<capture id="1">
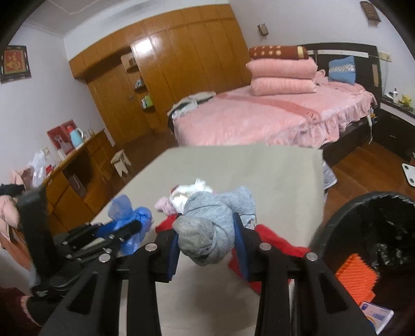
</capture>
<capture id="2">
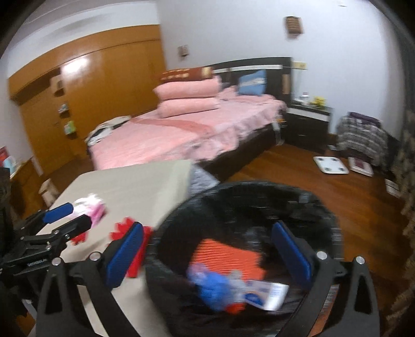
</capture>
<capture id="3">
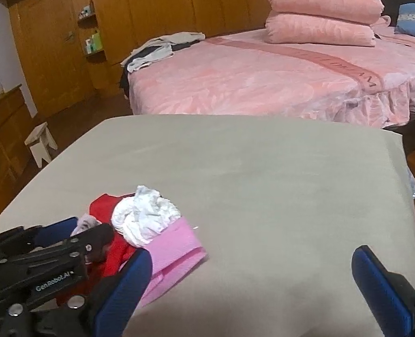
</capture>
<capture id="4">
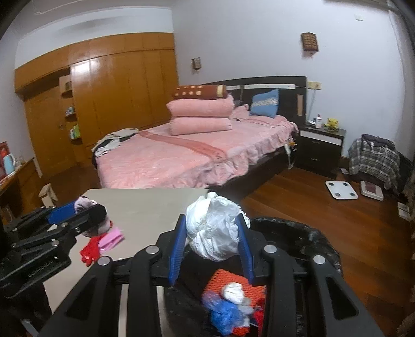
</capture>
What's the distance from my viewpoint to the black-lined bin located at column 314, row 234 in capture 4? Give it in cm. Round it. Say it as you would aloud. twenty-eight centimetres
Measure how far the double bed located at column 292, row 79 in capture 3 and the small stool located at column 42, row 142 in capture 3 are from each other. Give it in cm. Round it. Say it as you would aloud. one hundred eighty-eight centimetres
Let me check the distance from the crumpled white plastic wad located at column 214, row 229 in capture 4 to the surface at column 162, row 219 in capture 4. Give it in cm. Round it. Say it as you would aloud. thirty-eight centimetres
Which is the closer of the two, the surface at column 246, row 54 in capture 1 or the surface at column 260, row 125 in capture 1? the surface at column 260, row 125 in capture 1
